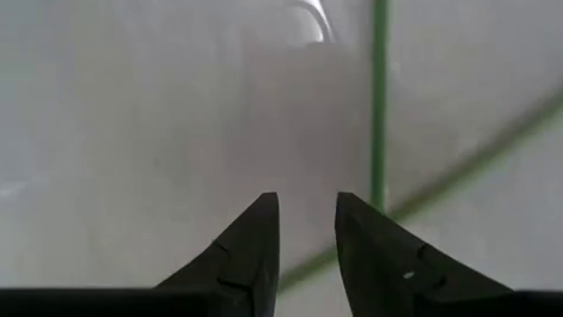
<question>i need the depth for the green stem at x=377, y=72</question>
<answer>0.126 m.</answer>
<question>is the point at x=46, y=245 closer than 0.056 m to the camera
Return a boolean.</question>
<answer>False</answer>
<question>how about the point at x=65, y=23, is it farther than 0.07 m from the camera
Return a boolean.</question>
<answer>True</answer>
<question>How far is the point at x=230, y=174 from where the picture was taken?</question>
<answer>0.131 m.</answer>
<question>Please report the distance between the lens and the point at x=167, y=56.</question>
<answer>0.125 m.</answer>
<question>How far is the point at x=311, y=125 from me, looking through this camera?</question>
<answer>0.129 m.</answer>
